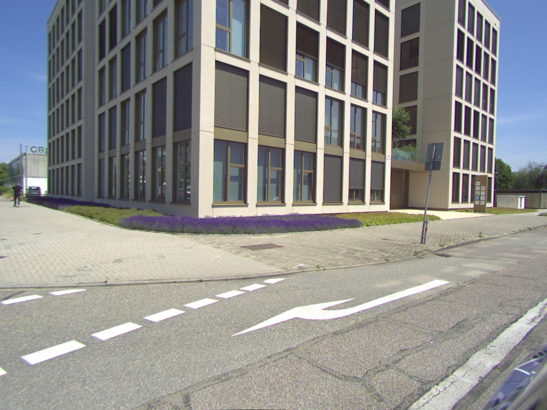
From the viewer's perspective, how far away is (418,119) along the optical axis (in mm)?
36987

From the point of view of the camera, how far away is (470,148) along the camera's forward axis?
38.6 metres

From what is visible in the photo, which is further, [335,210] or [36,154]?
[36,154]

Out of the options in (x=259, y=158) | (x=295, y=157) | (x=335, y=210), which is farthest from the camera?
(x=335, y=210)

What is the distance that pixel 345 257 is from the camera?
366 inches

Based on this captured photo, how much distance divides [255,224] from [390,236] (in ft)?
17.6

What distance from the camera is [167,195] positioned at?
687 inches

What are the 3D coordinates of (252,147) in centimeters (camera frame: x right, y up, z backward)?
(-108, 285, -1725)

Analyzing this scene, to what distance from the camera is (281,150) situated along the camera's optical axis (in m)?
19.1

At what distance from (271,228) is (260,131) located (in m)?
6.62

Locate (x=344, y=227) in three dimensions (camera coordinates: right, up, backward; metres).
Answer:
(3.22, -0.97, -15.80)

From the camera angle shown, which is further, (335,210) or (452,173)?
(452,173)

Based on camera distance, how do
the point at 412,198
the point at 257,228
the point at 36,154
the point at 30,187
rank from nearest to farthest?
the point at 257,228 < the point at 412,198 < the point at 30,187 < the point at 36,154

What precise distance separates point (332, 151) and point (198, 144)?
9.80 m

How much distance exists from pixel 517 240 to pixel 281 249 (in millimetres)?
10291

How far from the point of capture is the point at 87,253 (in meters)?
8.20

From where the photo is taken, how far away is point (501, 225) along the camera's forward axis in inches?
801

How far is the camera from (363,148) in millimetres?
24537

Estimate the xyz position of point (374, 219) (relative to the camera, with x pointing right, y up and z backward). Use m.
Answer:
(5.47, -0.75, -18.76)

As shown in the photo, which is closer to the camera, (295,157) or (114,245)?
(114,245)

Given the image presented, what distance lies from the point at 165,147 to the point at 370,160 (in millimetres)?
14452

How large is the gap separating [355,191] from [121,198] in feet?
60.8

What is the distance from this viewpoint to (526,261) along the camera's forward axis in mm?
9138
